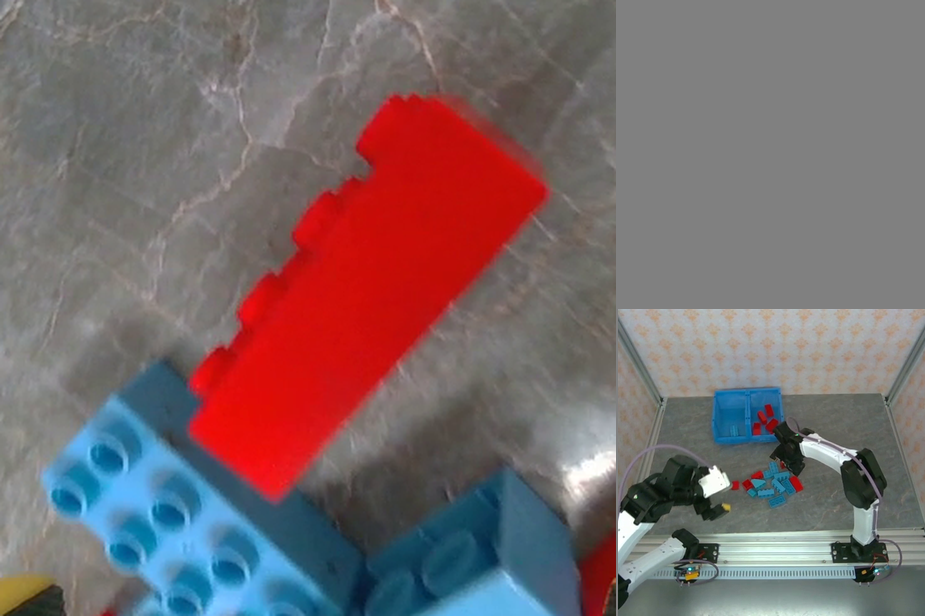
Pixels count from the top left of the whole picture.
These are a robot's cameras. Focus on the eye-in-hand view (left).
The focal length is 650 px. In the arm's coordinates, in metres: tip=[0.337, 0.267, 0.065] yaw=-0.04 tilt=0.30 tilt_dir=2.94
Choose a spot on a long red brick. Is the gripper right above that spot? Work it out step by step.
Long red brick: pixel (365, 290)
Spot straight below the gripper: (397, 445)
Error right in the picture ≈ 0.000 m
Error up in the picture ≈ 0.042 m
Picture right, in the arm's axes = (cos(yaw), sin(yaw)) = (cos(-0.04), sin(-0.04)) = (0.999, -0.040)
Picture up, in the arm's axes = (-sin(yaw), cos(yaw)) = (0.040, 0.999)
Move = error right × picture right + error up × picture up = 0.000 × (0.999, -0.040) + 0.042 × (0.040, 0.999) = (0.002, 0.042) m
Target = tip + move = (0.337, 0.267) + (0.002, 0.042) = (0.339, 0.309) m
Length of the move = √(0.002² + 0.042²) = 0.042 m
Lined up (within 0.02 m)? 0.042 ≥ 0.02, so no
